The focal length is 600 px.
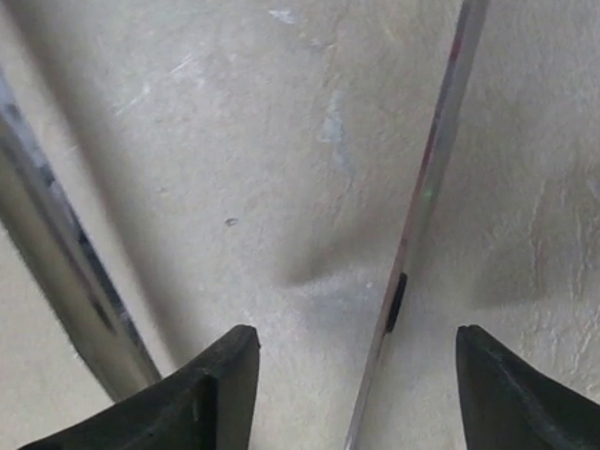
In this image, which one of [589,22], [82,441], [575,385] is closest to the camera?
[82,441]

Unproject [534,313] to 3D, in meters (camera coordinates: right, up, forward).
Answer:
(0.062, -0.023, 0.152)

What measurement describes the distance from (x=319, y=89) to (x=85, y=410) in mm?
130

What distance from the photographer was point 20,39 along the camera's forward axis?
0.15 metres

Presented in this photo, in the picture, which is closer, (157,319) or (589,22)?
(589,22)

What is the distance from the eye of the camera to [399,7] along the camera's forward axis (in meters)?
0.13

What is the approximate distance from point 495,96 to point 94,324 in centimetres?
12.7

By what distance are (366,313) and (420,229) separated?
29 millimetres

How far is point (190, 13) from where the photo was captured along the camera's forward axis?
0.467 ft

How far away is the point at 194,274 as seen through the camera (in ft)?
0.55

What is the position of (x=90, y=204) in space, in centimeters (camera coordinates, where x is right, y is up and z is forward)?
(-5.5, 0.5, 16.7)

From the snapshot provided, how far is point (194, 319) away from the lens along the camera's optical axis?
0.17m

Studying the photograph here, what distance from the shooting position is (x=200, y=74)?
0.15 meters

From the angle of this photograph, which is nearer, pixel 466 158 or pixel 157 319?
pixel 466 158

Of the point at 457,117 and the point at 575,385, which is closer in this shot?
the point at 457,117

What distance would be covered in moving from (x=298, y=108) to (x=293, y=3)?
0.02 m

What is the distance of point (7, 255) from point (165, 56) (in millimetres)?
77

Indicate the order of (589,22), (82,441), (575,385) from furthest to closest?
(575,385) → (589,22) → (82,441)

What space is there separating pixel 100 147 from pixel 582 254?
124 mm

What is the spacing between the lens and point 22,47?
0.505 feet

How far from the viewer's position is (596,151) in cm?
13.4

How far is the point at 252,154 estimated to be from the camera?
15.2 cm

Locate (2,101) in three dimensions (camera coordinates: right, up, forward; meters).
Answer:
(-0.073, 0.030, 0.159)
